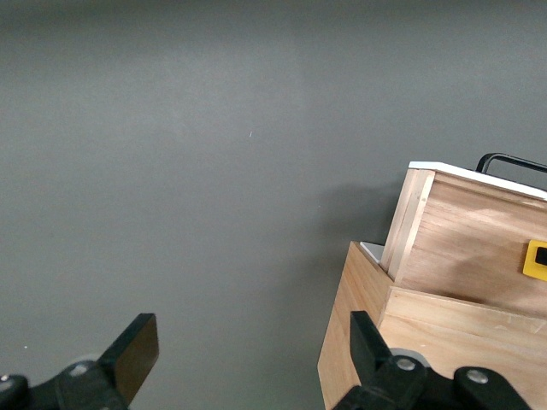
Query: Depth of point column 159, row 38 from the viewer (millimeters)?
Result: ~526 mm
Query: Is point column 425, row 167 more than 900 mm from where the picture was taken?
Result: no
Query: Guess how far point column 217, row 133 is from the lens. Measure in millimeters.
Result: ~553 mm
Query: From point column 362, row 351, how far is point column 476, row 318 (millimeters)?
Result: ~336 mm
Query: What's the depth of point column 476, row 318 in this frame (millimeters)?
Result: ~387 mm
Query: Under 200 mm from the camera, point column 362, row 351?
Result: yes
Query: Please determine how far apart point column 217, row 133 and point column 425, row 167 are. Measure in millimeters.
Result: ~327 mm
